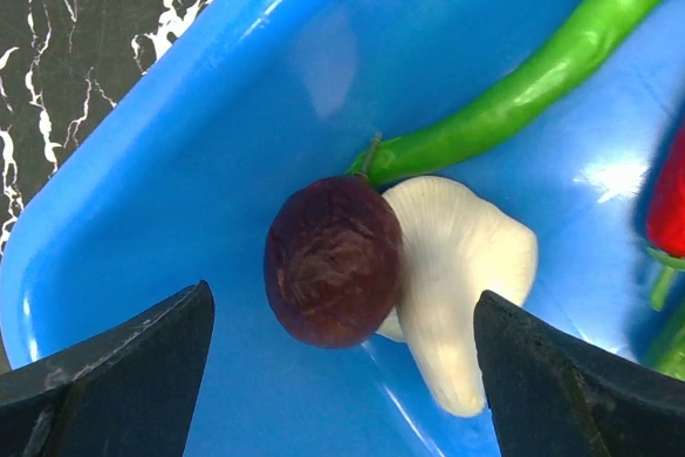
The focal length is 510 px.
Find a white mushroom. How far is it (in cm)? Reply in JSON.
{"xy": [468, 246], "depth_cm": 19.7}
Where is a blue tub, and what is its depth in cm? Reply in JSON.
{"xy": [351, 38], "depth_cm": 12.9}
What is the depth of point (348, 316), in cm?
17.5
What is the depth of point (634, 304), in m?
0.197
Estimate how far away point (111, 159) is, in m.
0.120
